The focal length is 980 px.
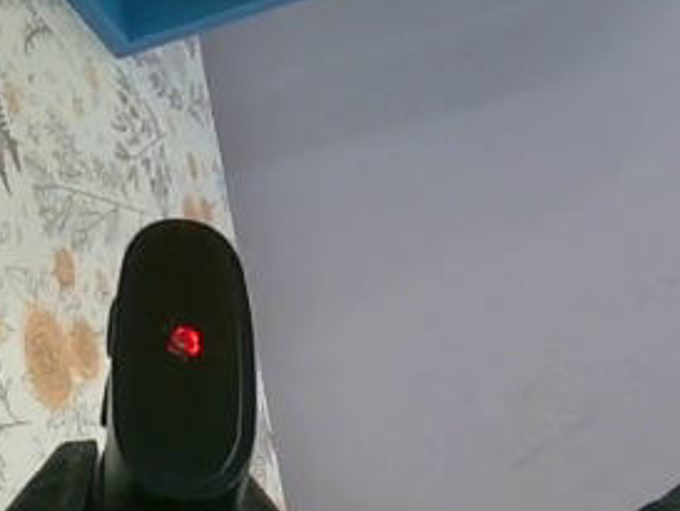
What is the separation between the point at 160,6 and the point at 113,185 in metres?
0.121

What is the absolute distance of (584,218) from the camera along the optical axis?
0.792 m

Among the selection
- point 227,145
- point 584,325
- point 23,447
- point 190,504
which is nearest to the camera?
point 190,504

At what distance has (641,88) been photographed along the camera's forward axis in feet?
2.624

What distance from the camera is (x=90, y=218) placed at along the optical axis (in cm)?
49.4

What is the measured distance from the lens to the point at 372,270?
0.815 m

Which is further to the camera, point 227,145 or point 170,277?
point 227,145

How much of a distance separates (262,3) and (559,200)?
323mm

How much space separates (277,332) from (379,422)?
112 mm

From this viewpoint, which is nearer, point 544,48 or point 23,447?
point 23,447

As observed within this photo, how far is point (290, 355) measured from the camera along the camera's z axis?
81.6 cm

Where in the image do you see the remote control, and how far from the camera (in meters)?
(180, 377), 0.093 meters

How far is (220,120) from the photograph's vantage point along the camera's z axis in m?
0.859

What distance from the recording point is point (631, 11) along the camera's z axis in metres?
0.810

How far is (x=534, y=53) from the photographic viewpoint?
819 mm

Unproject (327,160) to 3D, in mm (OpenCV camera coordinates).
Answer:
(-13, -77, 836)

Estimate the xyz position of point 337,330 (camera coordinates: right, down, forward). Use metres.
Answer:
(-0.003, 0.062, 0.813)
